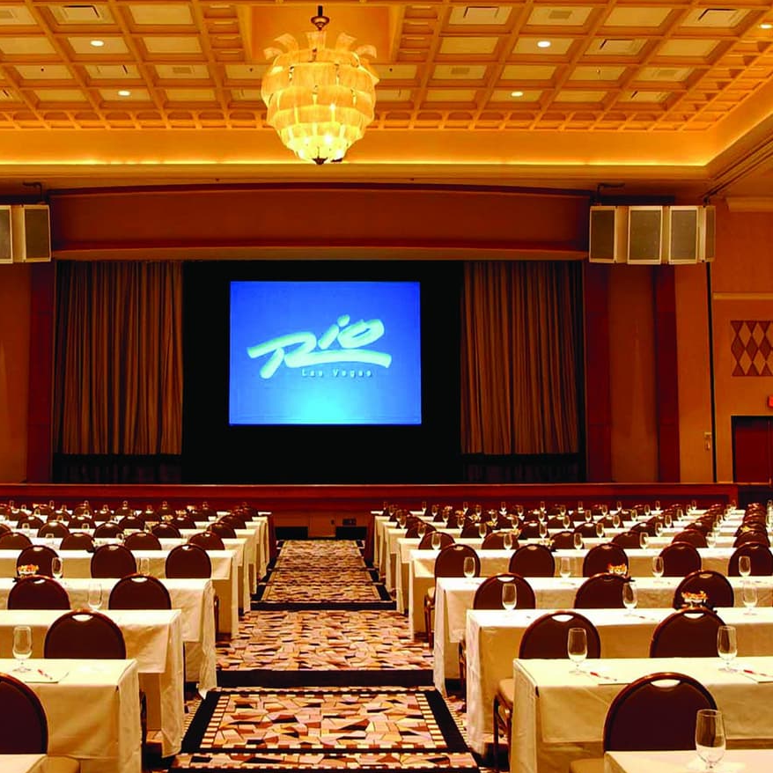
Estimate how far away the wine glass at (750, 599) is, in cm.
505.9
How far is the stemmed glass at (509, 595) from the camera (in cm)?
484.0
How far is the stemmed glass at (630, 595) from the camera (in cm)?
491.0
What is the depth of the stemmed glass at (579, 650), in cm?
378.7
